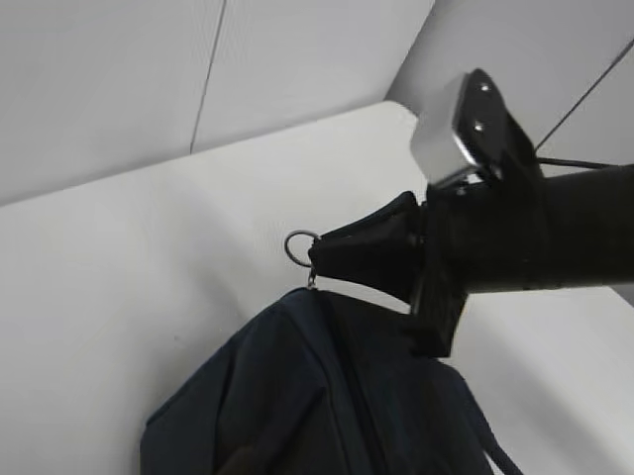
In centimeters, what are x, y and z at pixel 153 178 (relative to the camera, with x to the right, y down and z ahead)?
(-15.7, -4.3, 46.0)

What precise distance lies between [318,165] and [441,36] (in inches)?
15.03

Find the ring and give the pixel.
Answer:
(299, 244)

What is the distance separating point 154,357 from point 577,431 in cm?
41.3

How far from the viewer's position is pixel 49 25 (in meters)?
0.366

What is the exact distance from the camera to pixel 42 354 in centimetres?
35.9

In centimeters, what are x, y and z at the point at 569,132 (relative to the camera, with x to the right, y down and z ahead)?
(35.1, -13.0, 69.1)

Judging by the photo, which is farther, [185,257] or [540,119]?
[540,119]

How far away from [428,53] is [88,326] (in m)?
0.677

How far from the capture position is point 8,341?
0.357 metres

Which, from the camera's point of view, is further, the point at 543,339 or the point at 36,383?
the point at 543,339

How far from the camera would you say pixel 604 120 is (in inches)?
25.74

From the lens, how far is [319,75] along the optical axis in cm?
64.4

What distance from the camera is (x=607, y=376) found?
546mm

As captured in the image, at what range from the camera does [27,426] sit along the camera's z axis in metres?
0.335

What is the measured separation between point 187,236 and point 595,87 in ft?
1.838

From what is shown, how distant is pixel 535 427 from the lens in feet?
1.548

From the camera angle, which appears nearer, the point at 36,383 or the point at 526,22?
the point at 36,383
